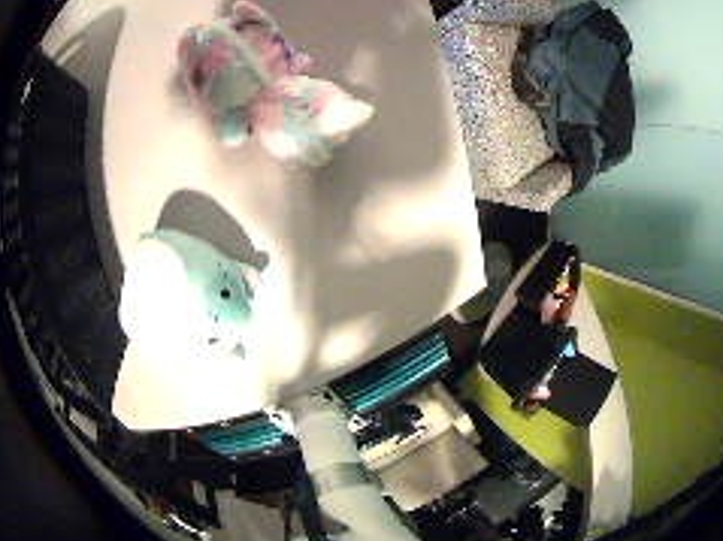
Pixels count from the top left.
- the spot at column 282, row 140 camera depth: 0.142 m
- the spot at column 273, row 312 camera range: 0.266 m
- the spot at column 539, row 191 or the spot at column 228, row 83 nearer camera: the spot at column 228, row 83
- the spot at column 355, row 107 camera range: 0.134 m
- depth of the spot at column 527, row 131: 0.597 m
- the spot at column 527, row 131 distance from the spot at column 273, row 312: 0.980 m
- camera depth of the spot at column 222, row 267: 0.191 m
